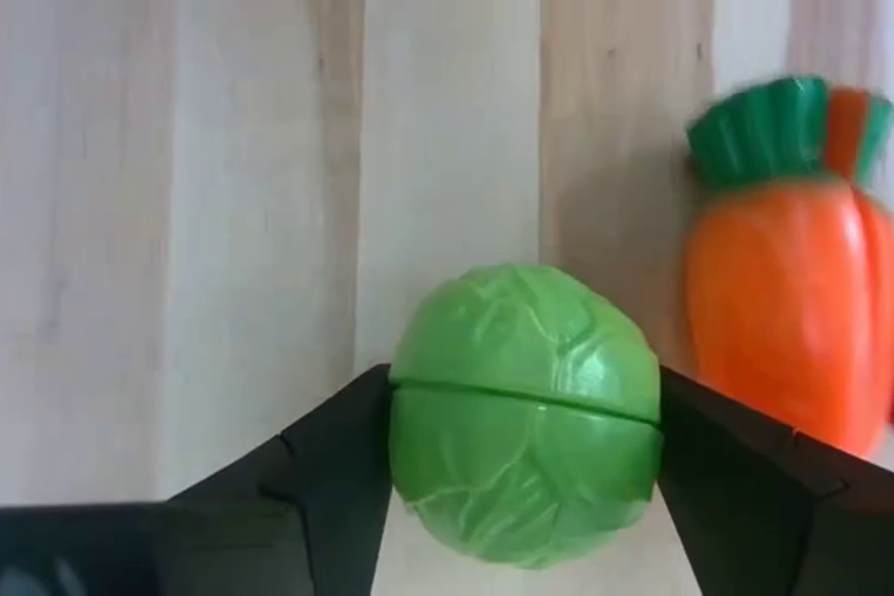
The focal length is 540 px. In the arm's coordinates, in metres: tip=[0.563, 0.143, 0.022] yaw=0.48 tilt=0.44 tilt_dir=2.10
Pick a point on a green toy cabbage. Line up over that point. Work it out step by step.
Green toy cabbage: at (523, 413)
Going straight down, the gripper lands at: (536, 391)
Error right in the image ≈ -0.004 m
Error up in the image ≈ -0.001 m
Image right, in the arm's axes = (cos(yaw), sin(yaw)) = (cos(0.48), sin(0.48)) = (0.887, 0.462)
Image up, in the arm's axes = (-sin(yaw), cos(yaw)) = (-0.462, 0.887)
Move = error right × image right + error up × image up = -0.004 × (0.887, 0.462) + (-0.001) × (-0.462, 0.887) = (-0.003, -0.003) m
Goal = tip + move = (0.563, 0.143) + (-0.003, -0.003) = (0.560, 0.140) m
Distance to move = √((-0.003)² + (-0.003)²) = 0.004 m
Lined up to begin with (within 0.02 m)? 0.004 < 0.02, so yes
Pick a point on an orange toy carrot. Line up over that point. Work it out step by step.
Orange toy carrot: at (783, 283)
Going straight down, the gripper lands at: (536, 391)
Error right in the image ≈ 0.046 m
Error up in the image ≈ 0.020 m
Image right, in the arm's axes = (cos(yaw), sin(yaw)) = (cos(0.48), sin(0.48)) = (0.887, 0.462)
Image up, in the arm's axes = (-sin(yaw), cos(yaw)) = (-0.462, 0.887)
Move = error right × image right + error up × image up = 0.046 × (0.887, 0.462) + 0.020 × (-0.462, 0.887) = (0.032, 0.039) m
Goal = tip + move = (0.563, 0.143) + (0.032, 0.039) = (0.595, 0.182) m
Distance to move = √(0.032² + 0.039²) = 0.050 m
Lined up to begin with (within 0.02 m)? 0.050 ≥ 0.02, so no
